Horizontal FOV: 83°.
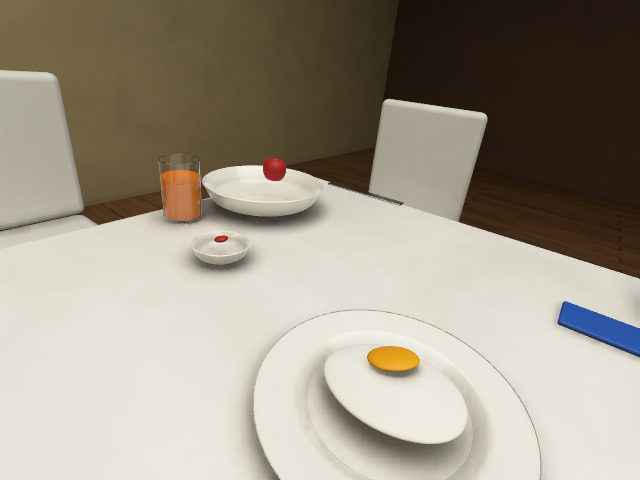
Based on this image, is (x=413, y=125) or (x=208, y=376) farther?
(x=413, y=125)

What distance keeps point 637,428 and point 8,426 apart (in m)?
0.58

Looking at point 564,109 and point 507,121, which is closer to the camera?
point 564,109

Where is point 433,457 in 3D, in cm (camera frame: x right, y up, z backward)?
(9.6, -18.4, -30.6)

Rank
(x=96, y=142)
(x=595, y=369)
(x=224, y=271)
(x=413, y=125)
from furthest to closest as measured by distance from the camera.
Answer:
(x=96, y=142), (x=413, y=125), (x=224, y=271), (x=595, y=369)

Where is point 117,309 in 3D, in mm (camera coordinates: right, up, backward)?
(-250, -86, -446)

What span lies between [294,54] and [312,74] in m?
0.35

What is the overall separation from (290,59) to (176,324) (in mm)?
3690

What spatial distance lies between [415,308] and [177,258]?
0.37 metres

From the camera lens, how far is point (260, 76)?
337.0 cm

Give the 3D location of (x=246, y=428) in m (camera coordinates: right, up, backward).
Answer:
(-0.065, -0.167, -0.319)

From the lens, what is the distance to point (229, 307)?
1.543ft

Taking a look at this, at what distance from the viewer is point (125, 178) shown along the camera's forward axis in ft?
8.85

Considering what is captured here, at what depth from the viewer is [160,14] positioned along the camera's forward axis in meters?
2.51

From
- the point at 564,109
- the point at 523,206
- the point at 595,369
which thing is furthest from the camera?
the point at 564,109

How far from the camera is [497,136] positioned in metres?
4.50

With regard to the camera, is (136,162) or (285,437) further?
(136,162)

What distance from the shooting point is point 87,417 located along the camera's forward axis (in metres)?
0.31

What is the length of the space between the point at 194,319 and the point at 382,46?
5204 millimetres

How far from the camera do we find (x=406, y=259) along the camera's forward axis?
2.101 feet

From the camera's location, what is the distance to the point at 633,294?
1.982ft

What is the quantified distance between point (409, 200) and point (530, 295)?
98.5cm

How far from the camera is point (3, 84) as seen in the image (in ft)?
3.23
